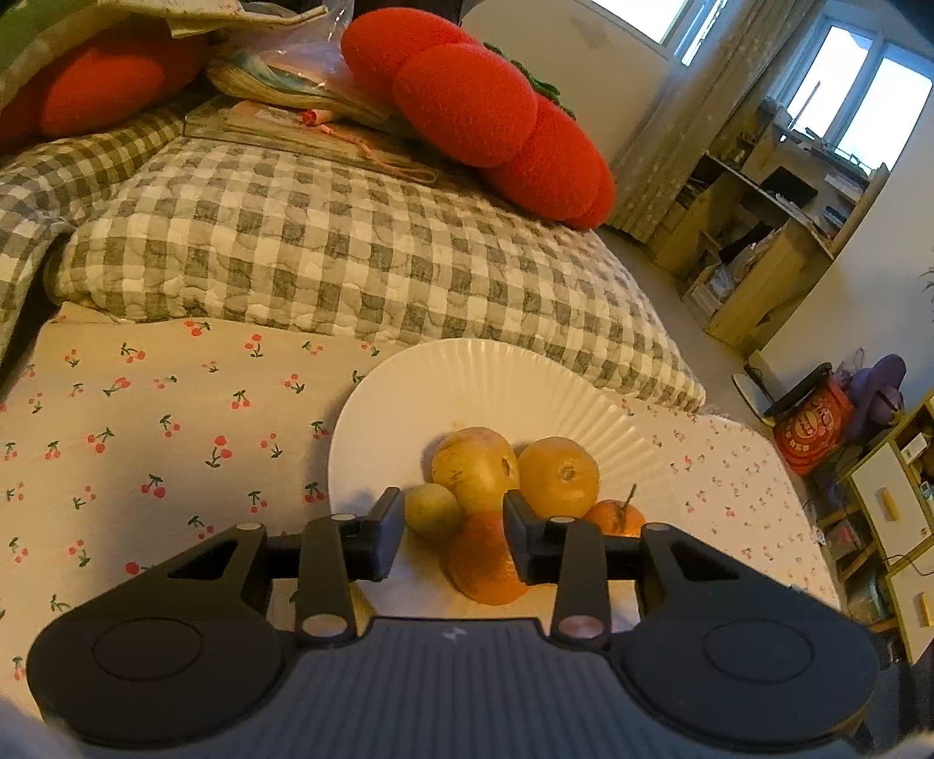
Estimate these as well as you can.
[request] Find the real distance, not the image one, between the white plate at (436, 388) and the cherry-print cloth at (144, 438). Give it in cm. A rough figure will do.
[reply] roughly 17 centimeters
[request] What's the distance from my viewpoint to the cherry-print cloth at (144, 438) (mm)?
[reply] Approximately 185 millimeters.
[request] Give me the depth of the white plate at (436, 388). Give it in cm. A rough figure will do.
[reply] About 25 centimeters.
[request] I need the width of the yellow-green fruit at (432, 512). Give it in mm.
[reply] Around 28 millimeters across.
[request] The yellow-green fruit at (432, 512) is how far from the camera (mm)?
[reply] Somewhere near 185 millimeters.
